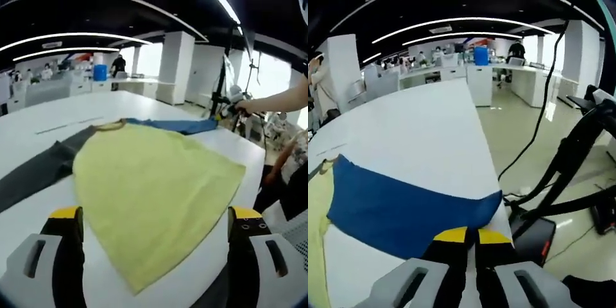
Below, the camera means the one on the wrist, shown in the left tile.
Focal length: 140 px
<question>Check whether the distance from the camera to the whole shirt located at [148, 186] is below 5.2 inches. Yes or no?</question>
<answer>No</answer>
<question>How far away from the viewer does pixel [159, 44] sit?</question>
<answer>164.2 inches</answer>
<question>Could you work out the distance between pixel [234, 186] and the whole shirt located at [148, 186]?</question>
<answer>7.5 inches</answer>
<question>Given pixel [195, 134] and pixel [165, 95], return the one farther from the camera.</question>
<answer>Pixel [165, 95]</answer>
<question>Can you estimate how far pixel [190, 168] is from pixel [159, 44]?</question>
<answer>231.2 inches</answer>
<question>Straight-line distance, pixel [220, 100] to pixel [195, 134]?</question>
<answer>16.5 inches</answer>
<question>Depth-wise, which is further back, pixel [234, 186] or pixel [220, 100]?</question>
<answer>Pixel [220, 100]</answer>
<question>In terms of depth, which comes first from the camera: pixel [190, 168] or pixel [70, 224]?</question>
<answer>Pixel [70, 224]</answer>
